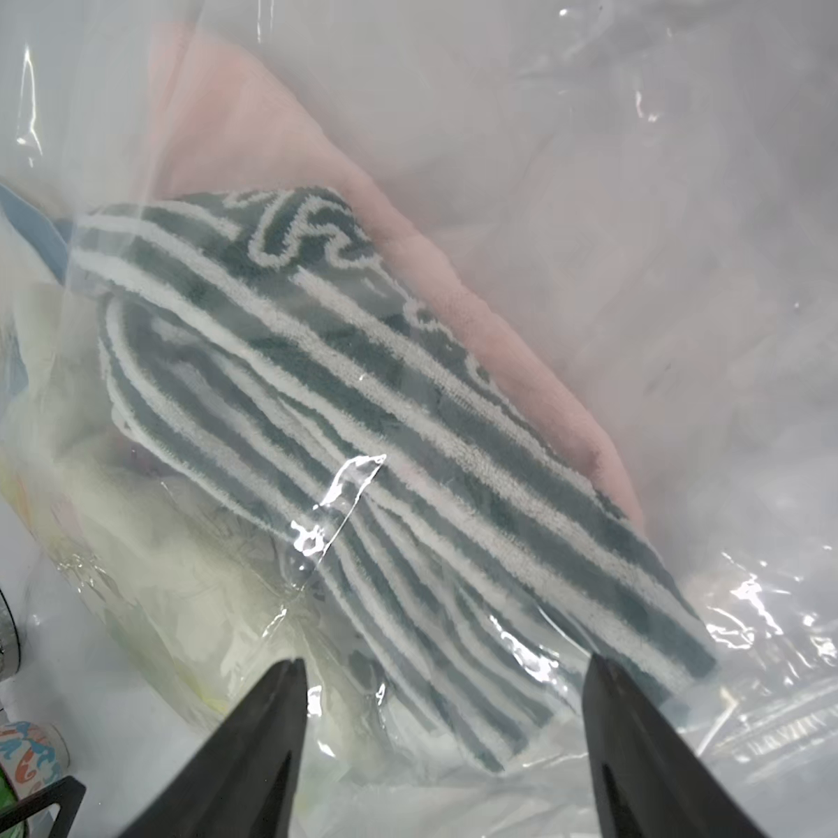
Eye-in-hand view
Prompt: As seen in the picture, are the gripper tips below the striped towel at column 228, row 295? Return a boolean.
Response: True

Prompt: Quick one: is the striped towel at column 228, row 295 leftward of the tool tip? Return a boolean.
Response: True

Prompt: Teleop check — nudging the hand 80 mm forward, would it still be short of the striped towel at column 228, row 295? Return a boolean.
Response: True

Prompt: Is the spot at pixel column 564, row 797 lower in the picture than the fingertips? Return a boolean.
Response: True

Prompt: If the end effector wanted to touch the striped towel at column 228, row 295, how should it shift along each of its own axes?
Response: Left by 75 mm; up by 52 mm; forward by 96 mm

